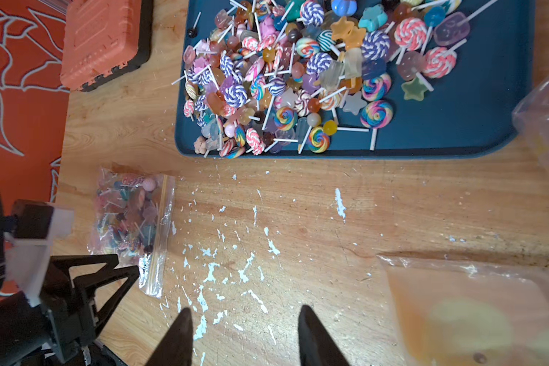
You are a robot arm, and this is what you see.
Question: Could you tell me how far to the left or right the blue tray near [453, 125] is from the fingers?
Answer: 17.0 centimeters to the right

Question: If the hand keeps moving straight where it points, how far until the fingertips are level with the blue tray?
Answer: 14.2 centimeters

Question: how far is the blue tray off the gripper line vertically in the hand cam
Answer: 3.2 centimeters up

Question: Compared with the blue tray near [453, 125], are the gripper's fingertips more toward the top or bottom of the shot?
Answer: bottom

